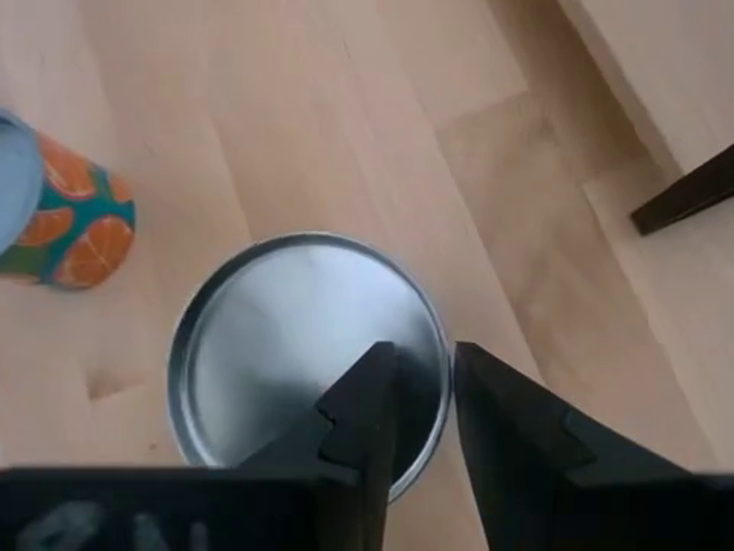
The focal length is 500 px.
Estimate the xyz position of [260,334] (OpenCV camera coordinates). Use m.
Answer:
(-0.026, 0.014, 0.121)

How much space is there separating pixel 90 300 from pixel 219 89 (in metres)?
0.12

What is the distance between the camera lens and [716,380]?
0.612 ft

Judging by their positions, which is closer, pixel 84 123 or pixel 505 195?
pixel 505 195

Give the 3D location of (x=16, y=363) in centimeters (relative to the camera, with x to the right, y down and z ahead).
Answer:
(-16.1, 4.0, 22.9)

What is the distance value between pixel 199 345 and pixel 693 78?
17.6 centimetres

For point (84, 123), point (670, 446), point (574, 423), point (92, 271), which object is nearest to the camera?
point (574, 423)

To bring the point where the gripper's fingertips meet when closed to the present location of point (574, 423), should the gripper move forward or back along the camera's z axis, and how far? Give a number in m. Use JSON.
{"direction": "back", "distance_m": 0.044}

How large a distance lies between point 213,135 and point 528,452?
0.21 metres

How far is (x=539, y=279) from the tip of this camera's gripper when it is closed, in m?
0.11

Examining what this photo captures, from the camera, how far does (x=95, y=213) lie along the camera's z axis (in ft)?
0.68

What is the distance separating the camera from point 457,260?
0.21 meters

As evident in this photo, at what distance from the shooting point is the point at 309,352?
118mm

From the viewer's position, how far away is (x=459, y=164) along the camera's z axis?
0.21 m

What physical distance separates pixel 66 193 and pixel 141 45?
0.322ft

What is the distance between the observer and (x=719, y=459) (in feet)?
0.60

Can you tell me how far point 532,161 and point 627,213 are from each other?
0.145 feet

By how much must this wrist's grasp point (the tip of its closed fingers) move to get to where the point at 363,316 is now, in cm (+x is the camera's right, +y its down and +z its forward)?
(-1.4, -0.9, 0.9)

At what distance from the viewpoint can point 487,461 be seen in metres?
0.08

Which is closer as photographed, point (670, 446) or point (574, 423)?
point (574, 423)

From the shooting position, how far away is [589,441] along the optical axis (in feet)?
0.20

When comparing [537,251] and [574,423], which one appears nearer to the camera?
[574,423]

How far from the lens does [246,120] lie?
0.23 m

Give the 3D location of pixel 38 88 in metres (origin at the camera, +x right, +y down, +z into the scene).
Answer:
(-0.165, -0.094, 0.250)

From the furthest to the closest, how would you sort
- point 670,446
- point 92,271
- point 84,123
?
point 84,123 → point 92,271 → point 670,446

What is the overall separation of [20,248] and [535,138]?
208 mm

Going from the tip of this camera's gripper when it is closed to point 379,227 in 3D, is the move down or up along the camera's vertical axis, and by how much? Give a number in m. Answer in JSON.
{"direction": "up", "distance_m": 0.039}
